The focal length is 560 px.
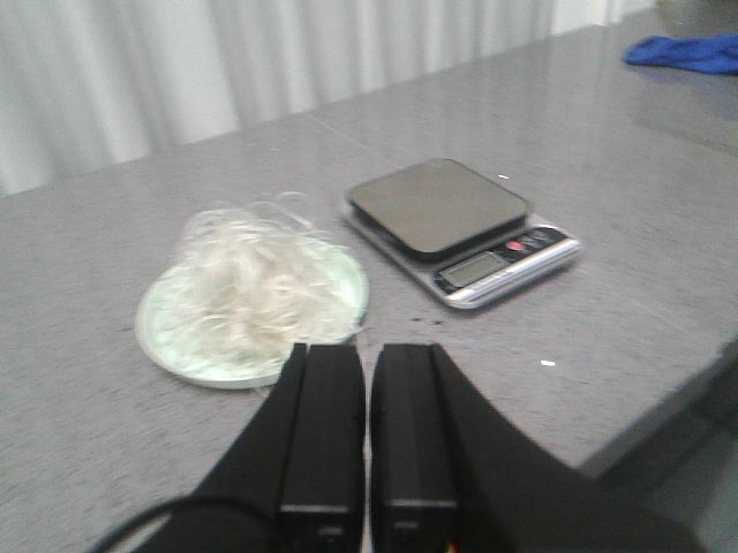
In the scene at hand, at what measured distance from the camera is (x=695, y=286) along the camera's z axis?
476 millimetres

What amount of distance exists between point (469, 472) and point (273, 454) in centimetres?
2.7

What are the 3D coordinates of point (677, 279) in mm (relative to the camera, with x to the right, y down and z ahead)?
(261, 24, 485)

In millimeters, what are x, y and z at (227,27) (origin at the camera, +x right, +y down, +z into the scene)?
(-193, -305, 773)

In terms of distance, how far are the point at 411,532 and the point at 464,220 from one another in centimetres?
45.1

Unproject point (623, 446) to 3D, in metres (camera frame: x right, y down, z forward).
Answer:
(0.165, 0.128, 0.372)

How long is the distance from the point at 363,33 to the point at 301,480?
0.879 m

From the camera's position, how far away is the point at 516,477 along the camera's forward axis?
0.070 meters

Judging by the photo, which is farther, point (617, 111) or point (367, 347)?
point (617, 111)

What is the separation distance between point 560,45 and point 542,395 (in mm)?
856

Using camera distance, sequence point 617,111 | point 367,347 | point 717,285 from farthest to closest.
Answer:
point 617,111, point 717,285, point 367,347

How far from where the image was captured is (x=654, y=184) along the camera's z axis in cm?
61.8

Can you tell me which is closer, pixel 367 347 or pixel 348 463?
pixel 348 463

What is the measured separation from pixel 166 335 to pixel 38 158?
403 mm

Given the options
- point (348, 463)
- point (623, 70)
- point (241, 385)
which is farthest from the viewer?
point (623, 70)

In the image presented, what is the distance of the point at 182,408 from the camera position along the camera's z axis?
0.401 m

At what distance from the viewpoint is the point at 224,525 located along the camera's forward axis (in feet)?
0.211

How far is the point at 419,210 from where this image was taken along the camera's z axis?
0.533m

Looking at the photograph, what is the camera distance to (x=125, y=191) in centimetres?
68.2

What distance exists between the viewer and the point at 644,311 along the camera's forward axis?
45.4cm

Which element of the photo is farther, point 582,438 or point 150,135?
point 150,135

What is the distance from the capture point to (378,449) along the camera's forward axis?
86mm

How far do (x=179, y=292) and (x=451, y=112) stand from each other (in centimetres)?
50.8
